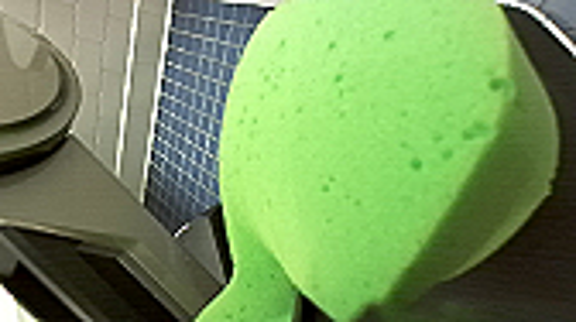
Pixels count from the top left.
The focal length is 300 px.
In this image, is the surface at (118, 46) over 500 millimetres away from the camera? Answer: Yes.
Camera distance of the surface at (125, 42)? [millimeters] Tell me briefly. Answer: Looking through the camera, the surface at (125, 42) is about 932 millimetres away.
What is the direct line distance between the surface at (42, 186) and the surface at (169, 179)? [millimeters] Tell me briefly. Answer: Measured in 3D, the distance from the surface at (42, 186) to the surface at (169, 179) is 859 millimetres.
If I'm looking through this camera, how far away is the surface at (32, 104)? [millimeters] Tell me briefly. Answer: The surface at (32, 104) is at a depth of 193 millimetres.
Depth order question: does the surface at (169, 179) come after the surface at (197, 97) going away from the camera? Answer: Yes.
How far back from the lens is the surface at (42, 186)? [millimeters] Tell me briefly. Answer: From where the picture was taken, the surface at (42, 186) is about 203 millimetres away.
